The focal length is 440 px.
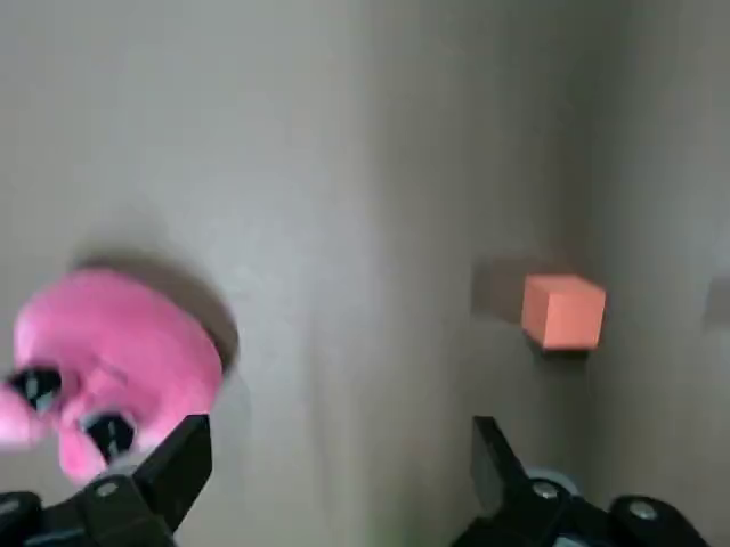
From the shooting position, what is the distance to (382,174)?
0.472 metres

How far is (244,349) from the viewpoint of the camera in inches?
20.48

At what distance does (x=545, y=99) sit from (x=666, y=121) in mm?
136

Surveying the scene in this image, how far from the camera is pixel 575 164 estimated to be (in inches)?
18.80

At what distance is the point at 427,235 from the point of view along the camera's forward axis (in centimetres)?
49.3

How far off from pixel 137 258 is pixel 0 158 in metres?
0.163

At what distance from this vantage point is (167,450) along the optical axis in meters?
0.116

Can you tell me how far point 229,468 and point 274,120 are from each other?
430 millimetres

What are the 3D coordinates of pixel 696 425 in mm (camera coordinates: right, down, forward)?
(434, 192, 577)

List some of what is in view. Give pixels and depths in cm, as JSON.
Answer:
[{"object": "orange block", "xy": [562, 311], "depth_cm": 45.6}, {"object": "pink plush", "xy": [108, 365], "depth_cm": 37.7}]

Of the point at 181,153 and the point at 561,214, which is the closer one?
the point at 181,153

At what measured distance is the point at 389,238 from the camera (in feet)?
1.613

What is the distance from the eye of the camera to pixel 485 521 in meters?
0.080

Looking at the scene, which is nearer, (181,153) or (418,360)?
(181,153)

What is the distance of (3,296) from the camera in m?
0.490

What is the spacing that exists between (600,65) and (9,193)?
628 mm

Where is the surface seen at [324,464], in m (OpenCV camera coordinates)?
(-0.055, 0.239, 0.570)
